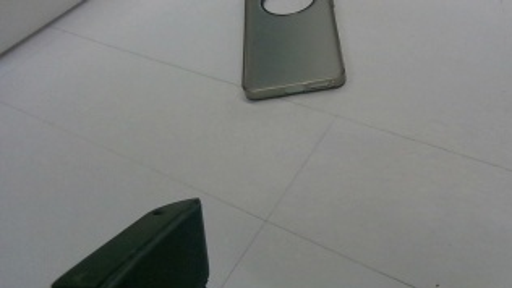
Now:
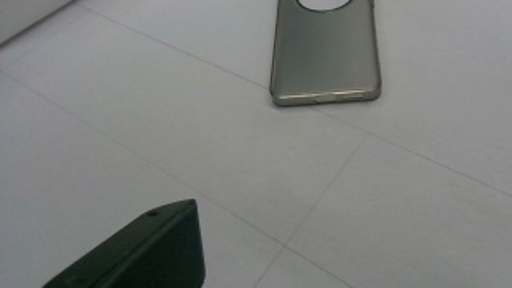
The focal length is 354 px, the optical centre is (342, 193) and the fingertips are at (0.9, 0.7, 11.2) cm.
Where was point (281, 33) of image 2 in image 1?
[249, 36]
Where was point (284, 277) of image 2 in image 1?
[267, 248]
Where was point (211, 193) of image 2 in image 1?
[193, 182]
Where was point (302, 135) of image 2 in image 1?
[275, 123]
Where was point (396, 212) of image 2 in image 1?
[366, 181]
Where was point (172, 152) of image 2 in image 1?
[154, 150]
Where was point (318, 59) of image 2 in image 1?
[286, 56]
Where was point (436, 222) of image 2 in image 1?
[404, 186]
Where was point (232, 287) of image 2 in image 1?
[219, 261]
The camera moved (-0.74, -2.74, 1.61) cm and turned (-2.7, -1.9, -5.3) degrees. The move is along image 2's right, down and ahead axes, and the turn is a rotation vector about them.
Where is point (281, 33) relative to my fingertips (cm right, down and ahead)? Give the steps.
In image 1: (249, 36)
Lens distortion: small
With the camera's turn undone = (249, 36) rotated by (2.7, 1.9, 5.3) degrees = (275, 9)
Disparity in y = 9 - 33 = -24 px
Pixels from centre = 9 - 193 = -184 px
Depth = (focal length * move down - pixels from centre * move ahead) / disparity = (354 * (-2.74) - (-184) * 1.61) / (-24) = (-969.96 - (-296.24)) / (-24) = -673.72 / (-24) = 28.1 cm
Right of the camera ≈ -4.9 cm
Down from the camera ≈ -12.9 cm
Offset = (right, down, depth) - fingertips = (-4.9, -12.9, 28.1) - (0.9, 0.7, 11.2) = (-5.8, -13.6, 16.9) cm
Would the fingertips close on that exact spot? no
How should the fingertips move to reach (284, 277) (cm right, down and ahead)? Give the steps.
In image 1: (267, 248)
Lens distortion: small
With the camera's turn undone = (267, 248) rotated by (2.7, 1.9, 5.3) degrees = (276, 224)
Disparity in y = 224 - 277 = -53 px
Pixels from centre = 224 - 193 = 31 px
Depth = (focal length * move down - pixels from centre * move ahead) / disparity = (354 * (-2.74) - 31 * 1.61) / (-53) = (-969.96 - 49.91) / (-53) = -1019.87 / (-53) = 19.2 cm
Right of the camera = (x - centre x) * depth / focal length = (284 - 342) * 19.2 / 354 = -3.1 cm
Down from the camera = (y - centre y) * depth / focal length = (277 - 193) * 19.2 / 354 = 4.6 cm
Offset = (right, down, depth) - fingertips = (-3.1, 4.6, 19.2) - (0.9, 0.7, 11.2) = (-4.0, 3.9, 8.0) cm
Would the fingertips close on that exact spot? no
